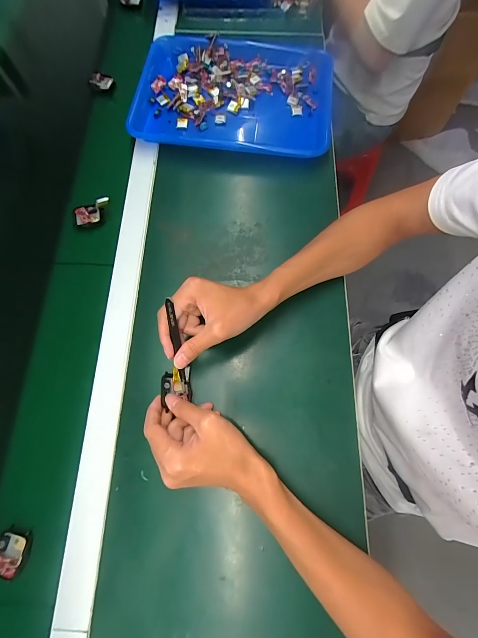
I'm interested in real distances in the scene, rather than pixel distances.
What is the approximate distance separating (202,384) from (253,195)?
0.314m

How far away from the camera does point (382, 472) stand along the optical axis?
0.453 metres

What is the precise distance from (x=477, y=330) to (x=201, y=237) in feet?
1.176

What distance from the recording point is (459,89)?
1207 millimetres

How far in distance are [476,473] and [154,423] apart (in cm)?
30.9

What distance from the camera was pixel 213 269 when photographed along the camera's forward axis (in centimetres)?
42.6

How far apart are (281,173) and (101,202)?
0.978 ft

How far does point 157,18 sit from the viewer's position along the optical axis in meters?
0.637

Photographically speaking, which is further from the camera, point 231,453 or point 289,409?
point 289,409

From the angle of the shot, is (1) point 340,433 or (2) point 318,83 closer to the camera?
(1) point 340,433

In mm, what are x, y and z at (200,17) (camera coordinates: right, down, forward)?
(-79, -617, 610)

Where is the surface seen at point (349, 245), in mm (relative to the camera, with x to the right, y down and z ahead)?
(145, -95, 378)

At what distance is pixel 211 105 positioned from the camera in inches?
20.22

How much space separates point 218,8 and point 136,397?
0.772m

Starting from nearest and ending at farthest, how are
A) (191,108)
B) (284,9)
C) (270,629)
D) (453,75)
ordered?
1. (270,629)
2. (191,108)
3. (284,9)
4. (453,75)

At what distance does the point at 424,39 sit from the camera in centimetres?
62.7

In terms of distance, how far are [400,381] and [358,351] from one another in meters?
0.171

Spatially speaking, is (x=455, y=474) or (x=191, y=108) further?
(x=191, y=108)

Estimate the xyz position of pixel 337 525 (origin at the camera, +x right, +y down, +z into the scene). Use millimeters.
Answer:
(108, 229, 310)

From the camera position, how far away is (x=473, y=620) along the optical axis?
0.840 meters

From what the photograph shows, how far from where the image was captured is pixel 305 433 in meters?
0.357

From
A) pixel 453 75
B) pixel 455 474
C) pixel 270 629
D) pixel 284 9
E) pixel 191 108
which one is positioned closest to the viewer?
pixel 455 474

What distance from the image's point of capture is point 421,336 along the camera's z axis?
0.389m
